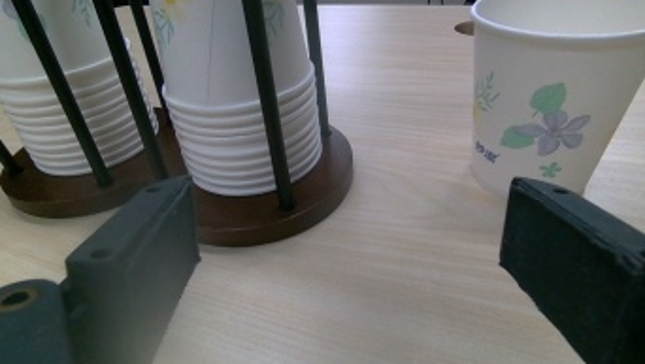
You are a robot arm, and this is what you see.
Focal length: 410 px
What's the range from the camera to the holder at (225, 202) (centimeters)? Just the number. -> 19.2
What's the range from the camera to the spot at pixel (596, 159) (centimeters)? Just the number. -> 17.8
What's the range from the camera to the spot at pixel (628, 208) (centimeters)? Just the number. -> 18.4
